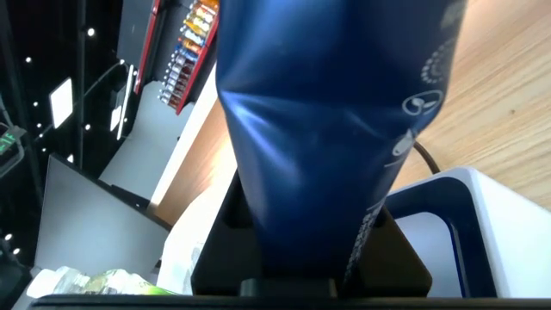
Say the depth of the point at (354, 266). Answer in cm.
7.0 cm

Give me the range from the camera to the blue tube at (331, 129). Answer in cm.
4.8 cm

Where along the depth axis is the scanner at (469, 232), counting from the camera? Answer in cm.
10.5 cm

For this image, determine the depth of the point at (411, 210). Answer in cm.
12.8 cm

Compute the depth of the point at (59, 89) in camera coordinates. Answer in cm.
318.5 cm

